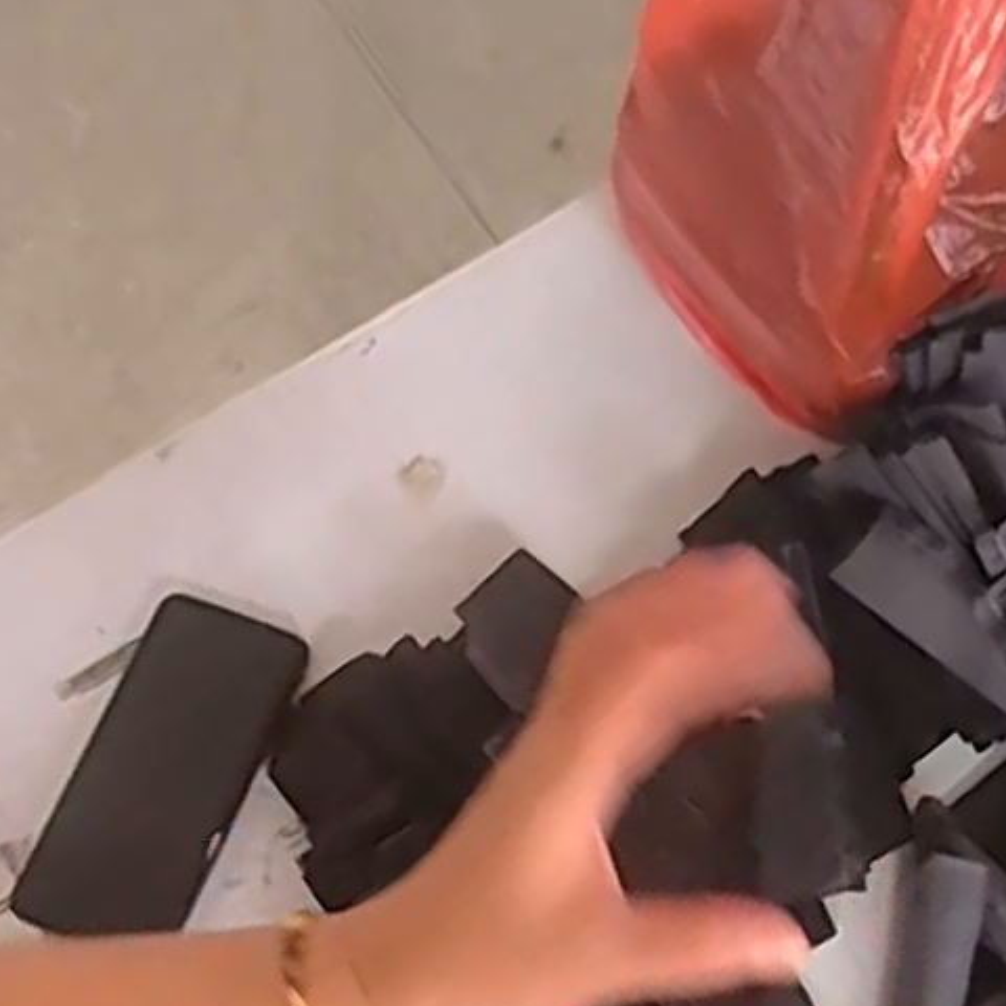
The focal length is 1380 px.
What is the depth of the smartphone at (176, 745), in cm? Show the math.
Edge pixels: (245, 614), (82, 937)
True span parallel to the image plane ~ 16.8 cm
Span in the image = sqrt((245 - 82)**2 + (937 - 614)**2) = 362 px
Depth = focal length * true span / span in the image = 1380 * 16.8 / 362 = 64.0 cm
